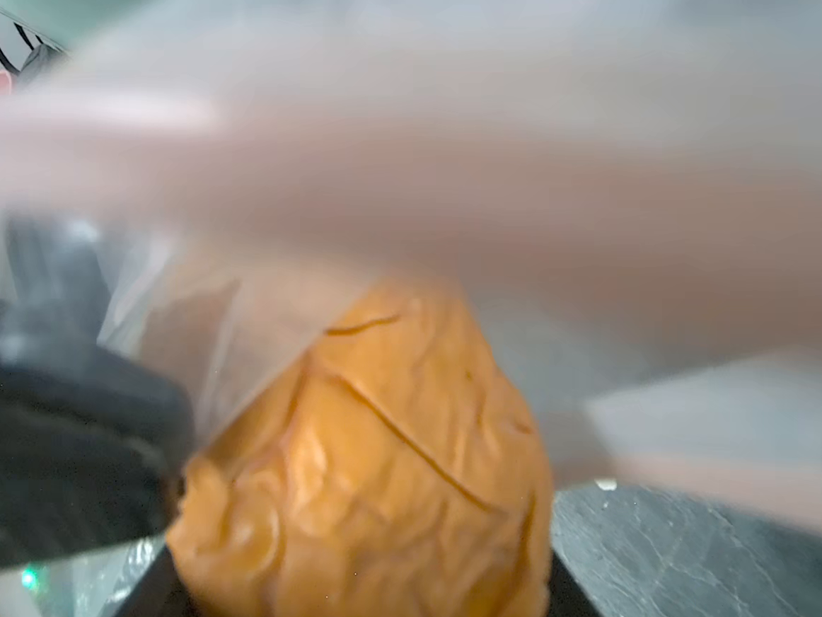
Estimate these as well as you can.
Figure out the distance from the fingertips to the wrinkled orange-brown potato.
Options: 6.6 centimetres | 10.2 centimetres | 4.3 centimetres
4.3 centimetres
